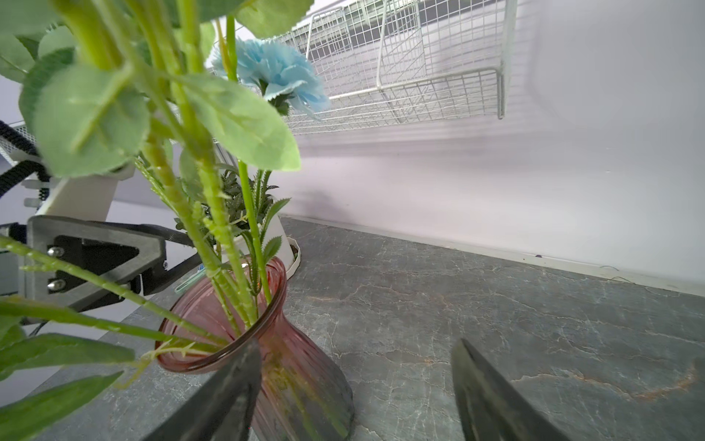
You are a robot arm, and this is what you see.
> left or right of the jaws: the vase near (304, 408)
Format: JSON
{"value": "left"}
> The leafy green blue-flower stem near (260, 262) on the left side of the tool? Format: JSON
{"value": true}
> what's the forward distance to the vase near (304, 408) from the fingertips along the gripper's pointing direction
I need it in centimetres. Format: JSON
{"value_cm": 7}
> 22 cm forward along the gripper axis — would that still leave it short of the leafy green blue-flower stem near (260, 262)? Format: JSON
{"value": false}
